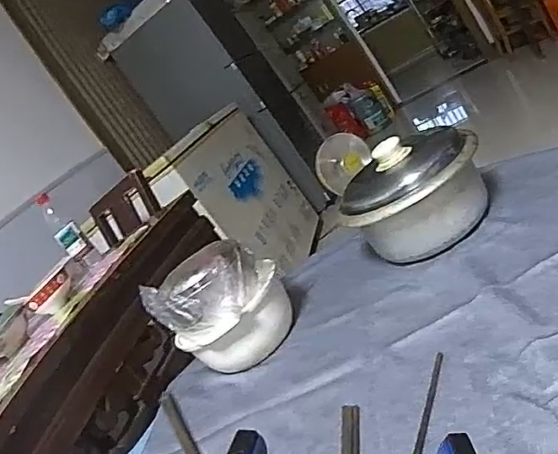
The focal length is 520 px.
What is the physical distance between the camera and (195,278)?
68.0 centimetres

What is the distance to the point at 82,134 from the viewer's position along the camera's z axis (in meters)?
2.637

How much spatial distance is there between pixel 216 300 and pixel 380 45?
4.787 meters

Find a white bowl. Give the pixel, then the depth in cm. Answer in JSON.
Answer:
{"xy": [243, 332], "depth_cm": 67.3}

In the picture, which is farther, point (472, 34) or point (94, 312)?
point (472, 34)

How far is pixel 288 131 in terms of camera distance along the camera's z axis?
323.1 centimetres

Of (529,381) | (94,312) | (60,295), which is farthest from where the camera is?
(60,295)

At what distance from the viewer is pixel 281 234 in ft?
8.148

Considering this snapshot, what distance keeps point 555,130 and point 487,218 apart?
195.0 centimetres

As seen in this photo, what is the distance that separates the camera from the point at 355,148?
283.6 cm

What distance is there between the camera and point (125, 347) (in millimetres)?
831

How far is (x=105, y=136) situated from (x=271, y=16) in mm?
2521

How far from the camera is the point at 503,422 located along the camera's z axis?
1.149 feet

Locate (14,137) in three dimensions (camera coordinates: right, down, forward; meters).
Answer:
(-1.248, -0.458, 2.199)

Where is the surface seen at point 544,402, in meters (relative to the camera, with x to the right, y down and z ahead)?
(0.200, 0.130, 0.339)

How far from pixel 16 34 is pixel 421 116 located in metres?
2.929

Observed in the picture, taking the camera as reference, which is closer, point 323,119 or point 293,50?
point 323,119

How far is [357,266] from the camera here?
75.8 cm
